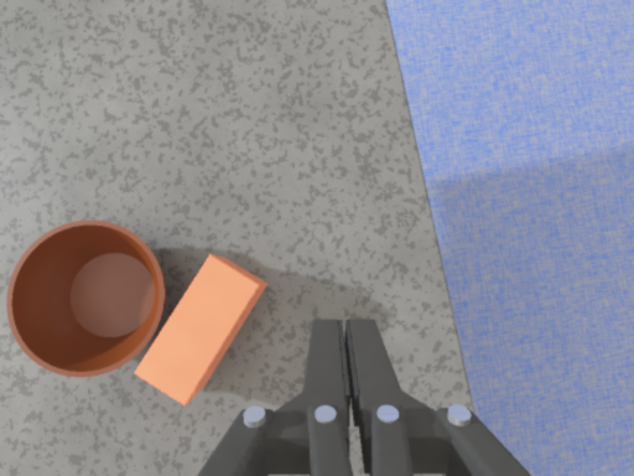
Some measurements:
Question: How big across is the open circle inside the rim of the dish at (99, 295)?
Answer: 9.0cm

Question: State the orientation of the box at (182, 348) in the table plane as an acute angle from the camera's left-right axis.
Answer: 59 deg

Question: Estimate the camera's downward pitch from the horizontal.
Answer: 84 deg

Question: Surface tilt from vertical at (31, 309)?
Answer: 23 deg

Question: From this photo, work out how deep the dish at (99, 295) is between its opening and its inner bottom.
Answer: 3.3cm

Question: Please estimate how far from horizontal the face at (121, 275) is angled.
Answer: 0 deg

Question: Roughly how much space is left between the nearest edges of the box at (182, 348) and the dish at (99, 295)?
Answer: 0.4cm

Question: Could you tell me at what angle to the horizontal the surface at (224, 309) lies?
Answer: 0 deg

